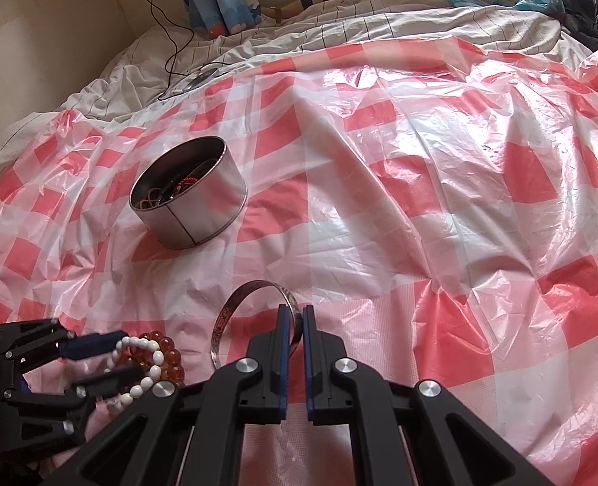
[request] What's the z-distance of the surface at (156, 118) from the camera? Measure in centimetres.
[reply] 47.7 cm
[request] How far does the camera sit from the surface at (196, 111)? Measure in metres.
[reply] 0.376 m
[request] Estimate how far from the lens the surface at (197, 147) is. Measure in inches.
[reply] 9.3 in
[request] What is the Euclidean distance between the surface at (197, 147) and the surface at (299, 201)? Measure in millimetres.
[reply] 127 mm
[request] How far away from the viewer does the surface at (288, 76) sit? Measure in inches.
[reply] 13.5 in
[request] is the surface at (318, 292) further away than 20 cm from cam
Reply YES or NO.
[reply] NO
